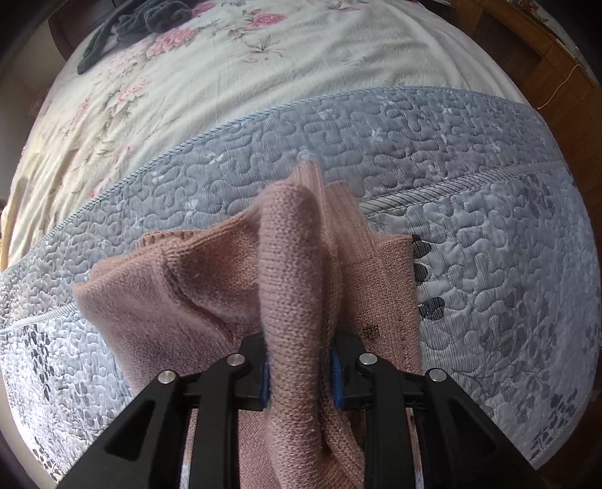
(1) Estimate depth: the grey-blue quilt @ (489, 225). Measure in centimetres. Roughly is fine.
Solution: 18 centimetres
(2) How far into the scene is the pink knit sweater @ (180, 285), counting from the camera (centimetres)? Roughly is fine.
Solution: 9 centimetres
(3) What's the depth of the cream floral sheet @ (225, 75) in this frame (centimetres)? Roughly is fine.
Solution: 26 centimetres
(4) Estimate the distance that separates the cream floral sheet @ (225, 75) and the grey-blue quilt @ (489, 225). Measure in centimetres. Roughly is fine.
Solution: 41 centimetres
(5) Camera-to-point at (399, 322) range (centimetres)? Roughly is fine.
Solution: 15 centimetres
